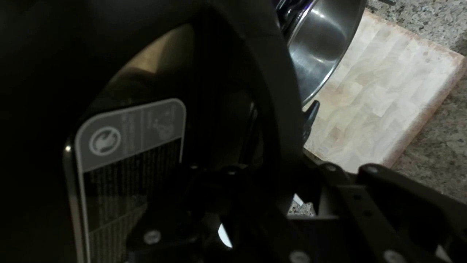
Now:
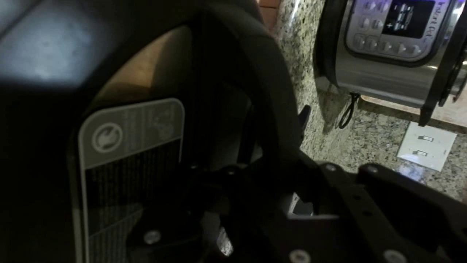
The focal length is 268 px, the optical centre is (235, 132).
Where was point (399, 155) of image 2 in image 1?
hidden
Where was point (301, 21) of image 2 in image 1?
out of view
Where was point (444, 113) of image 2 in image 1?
[318, 148]
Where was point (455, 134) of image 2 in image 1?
hidden
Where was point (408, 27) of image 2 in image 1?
out of view
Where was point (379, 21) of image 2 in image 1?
out of view
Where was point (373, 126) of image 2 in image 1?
hidden
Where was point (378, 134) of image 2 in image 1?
hidden
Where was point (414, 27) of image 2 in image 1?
out of view
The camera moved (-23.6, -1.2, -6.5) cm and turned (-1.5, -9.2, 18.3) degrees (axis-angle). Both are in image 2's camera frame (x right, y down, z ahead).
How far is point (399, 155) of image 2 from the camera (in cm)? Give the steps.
Same point in image 1: hidden, so can't triangulate
Depth ≈ 81.8 cm
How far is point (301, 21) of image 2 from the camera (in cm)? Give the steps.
Same point in image 1: out of view, so can't triangulate
Depth ≈ 38.5 cm
